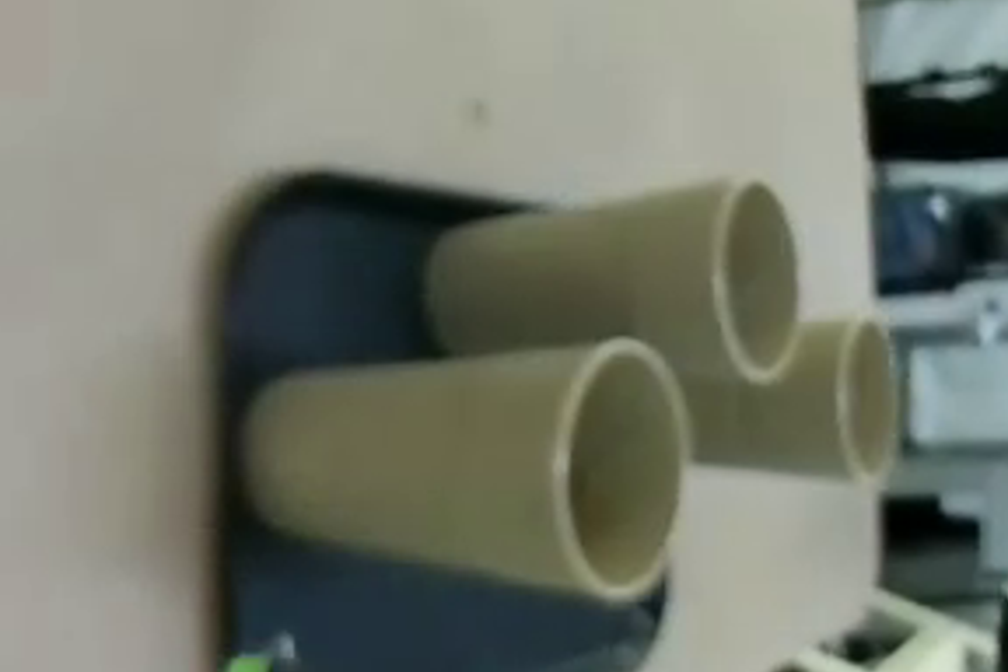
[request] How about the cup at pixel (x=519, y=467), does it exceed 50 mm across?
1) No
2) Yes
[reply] 2) Yes
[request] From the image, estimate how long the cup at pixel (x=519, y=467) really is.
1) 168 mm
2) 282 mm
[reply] 1) 168 mm
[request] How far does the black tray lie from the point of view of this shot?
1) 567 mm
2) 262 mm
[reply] 1) 567 mm
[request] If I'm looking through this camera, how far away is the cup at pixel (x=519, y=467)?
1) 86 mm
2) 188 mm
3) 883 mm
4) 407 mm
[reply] 4) 407 mm
